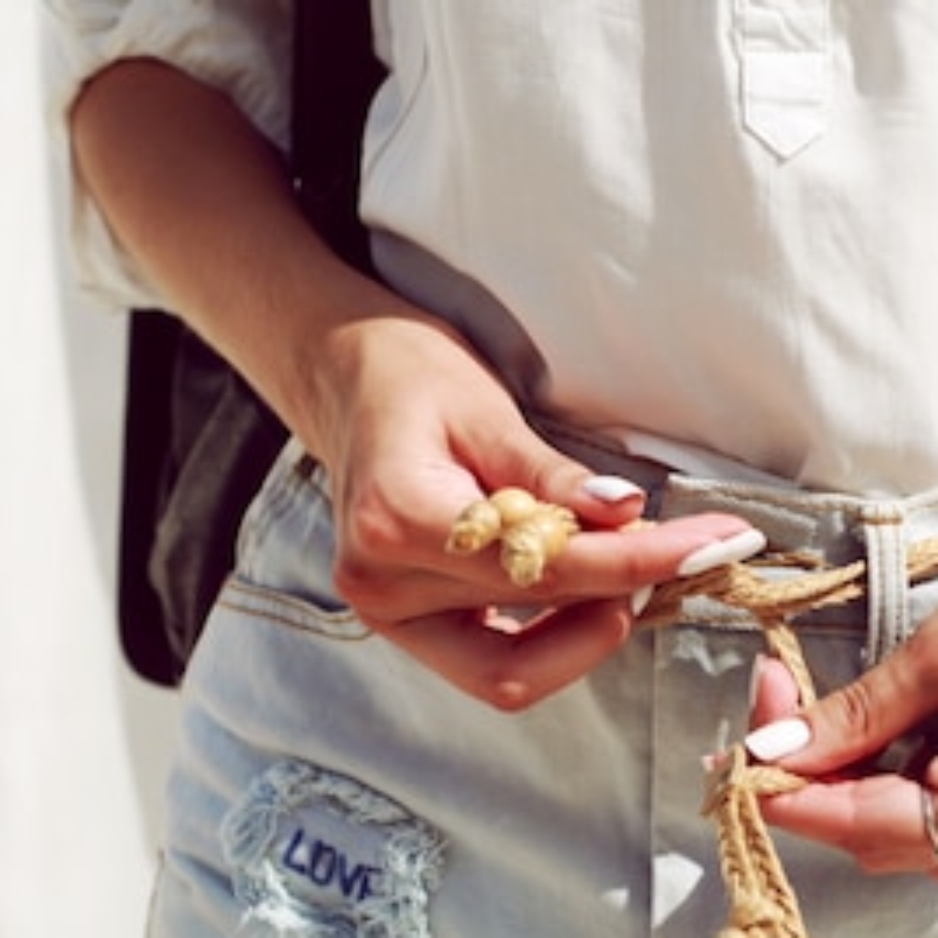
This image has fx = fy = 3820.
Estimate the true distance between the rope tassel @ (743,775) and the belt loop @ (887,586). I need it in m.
0.10m.
